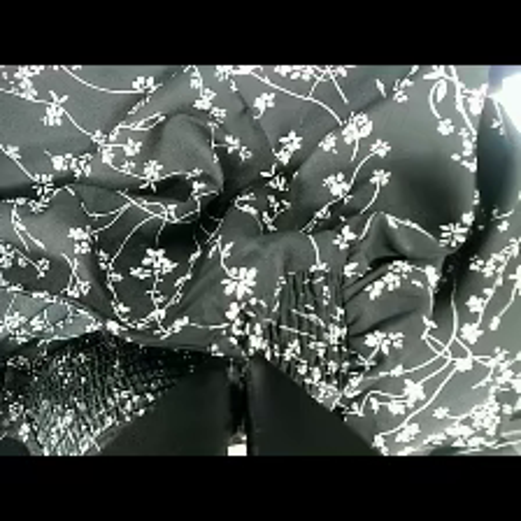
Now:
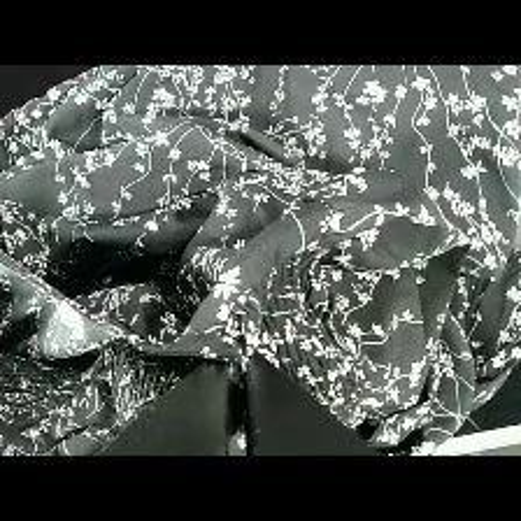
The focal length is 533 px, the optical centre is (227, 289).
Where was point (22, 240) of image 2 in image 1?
out of view
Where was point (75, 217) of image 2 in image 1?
out of view
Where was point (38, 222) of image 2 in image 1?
out of view
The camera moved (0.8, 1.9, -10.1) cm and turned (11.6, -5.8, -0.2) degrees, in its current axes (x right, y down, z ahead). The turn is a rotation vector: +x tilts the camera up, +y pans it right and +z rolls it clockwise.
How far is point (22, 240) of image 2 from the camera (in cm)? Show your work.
Match in image 1: out of view, so can't triangulate
Estimated depth ≈ 30.2 cm
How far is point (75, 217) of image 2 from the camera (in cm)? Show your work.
Match in image 1: out of view, so can't triangulate
Estimated depth ≈ 29.6 cm
